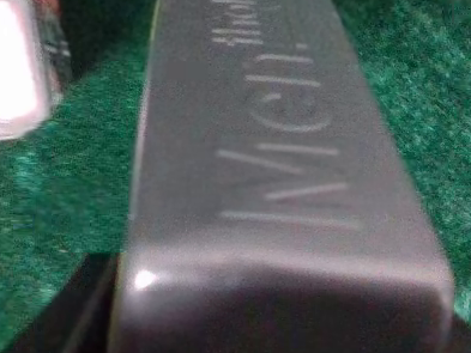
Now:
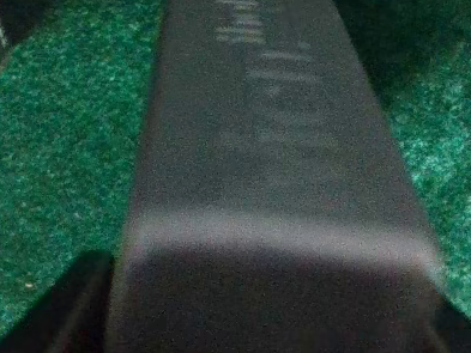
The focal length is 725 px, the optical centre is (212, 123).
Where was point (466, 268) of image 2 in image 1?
hidden
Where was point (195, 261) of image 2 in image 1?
moved
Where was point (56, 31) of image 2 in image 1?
[97, 76]
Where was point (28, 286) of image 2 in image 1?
[62, 252]
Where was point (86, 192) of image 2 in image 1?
[107, 184]
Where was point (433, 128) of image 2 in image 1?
hidden
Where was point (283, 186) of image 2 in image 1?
moved
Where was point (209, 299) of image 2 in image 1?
moved
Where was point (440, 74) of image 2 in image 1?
hidden
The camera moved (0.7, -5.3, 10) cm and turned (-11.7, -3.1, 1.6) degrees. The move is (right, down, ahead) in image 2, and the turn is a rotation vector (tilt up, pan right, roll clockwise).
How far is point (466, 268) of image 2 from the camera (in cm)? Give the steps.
Match in image 1: hidden, so can't triangulate
Depth by eye ~ 21.4 cm
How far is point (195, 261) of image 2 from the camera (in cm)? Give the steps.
Match in image 1: it moved, so can't triangulate
Depth by eye ~ 7.6 cm
